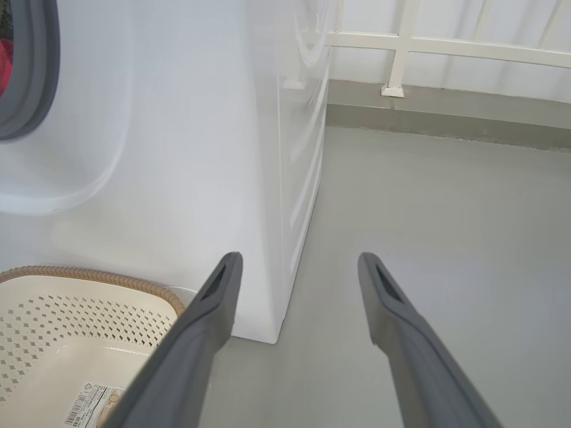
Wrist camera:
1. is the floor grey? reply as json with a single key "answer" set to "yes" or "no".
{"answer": "yes"}
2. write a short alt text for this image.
gripper fingers beside a white front-loading machine and a cream basket.
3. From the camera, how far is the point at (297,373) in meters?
0.398 m
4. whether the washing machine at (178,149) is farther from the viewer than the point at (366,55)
no
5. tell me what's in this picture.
a gripper's two dark fingers reach in over a smooth grey floor, next to a white front-loading machine with a pale plastic basket in front of it and a white railing at the back.
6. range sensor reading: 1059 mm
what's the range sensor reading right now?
1059 mm
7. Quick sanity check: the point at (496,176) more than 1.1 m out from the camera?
no
